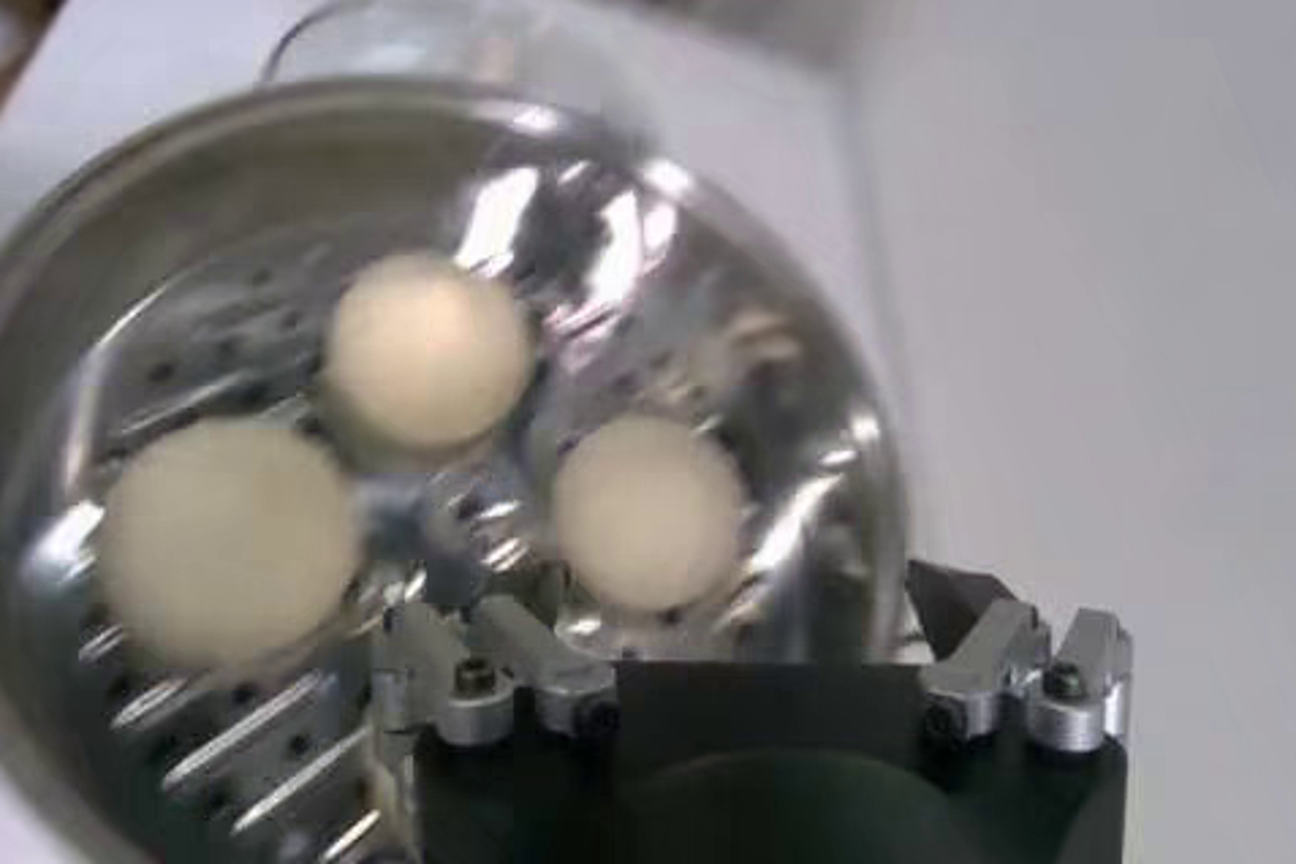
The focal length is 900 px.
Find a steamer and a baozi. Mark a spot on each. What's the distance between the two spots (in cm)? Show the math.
Steamer: pixel (9, 384), depth: about 25.6 cm
Baozi: pixel (427, 349), depth: about 32.9 cm
Difference in the image plane: about 10.0 cm
Depth difference = 32.9 - 25.6 = 7.3 cm
Total distance = sqrt(difference in the image plane^2 + depth difference^2) = sqrt(10.0^2 + 7.3^2) = 12.4 cm
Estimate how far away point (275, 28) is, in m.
0.650
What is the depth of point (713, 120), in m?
0.799
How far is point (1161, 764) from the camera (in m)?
0.420
